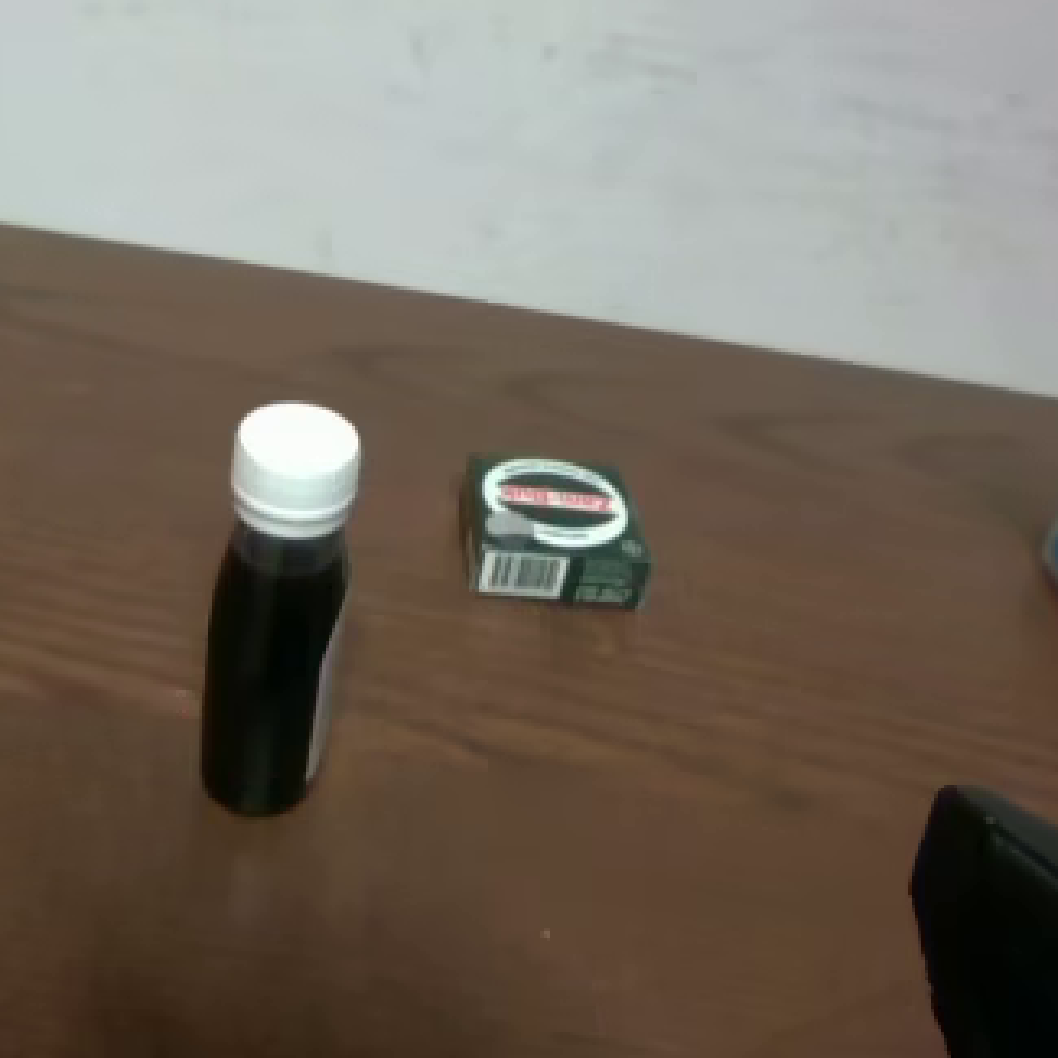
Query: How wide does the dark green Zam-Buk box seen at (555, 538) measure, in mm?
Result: 66mm
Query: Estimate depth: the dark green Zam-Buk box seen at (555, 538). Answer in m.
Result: 0.382m
